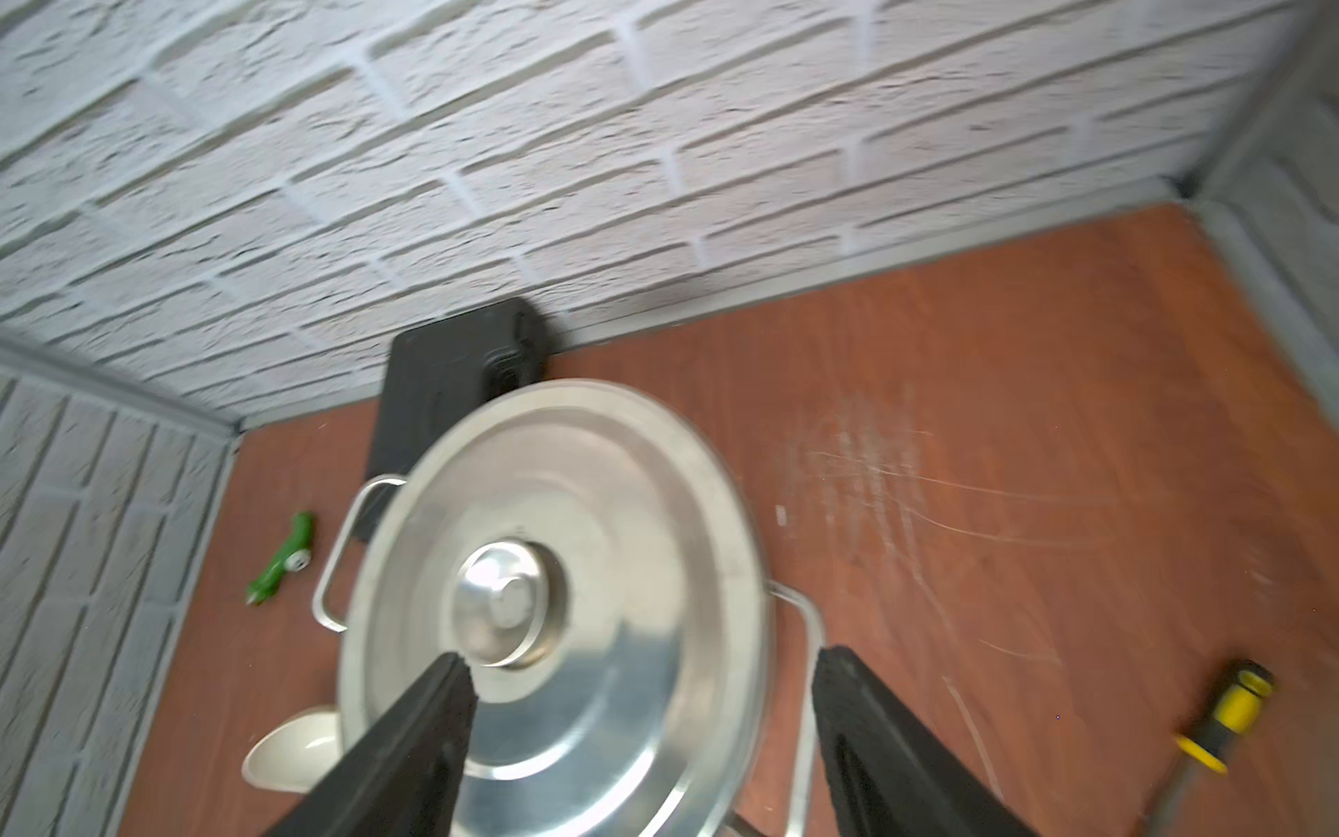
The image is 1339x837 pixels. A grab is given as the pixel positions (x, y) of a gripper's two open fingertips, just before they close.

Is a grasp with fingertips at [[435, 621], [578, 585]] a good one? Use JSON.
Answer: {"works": false, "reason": "slips"}

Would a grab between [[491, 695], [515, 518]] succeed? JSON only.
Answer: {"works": true}

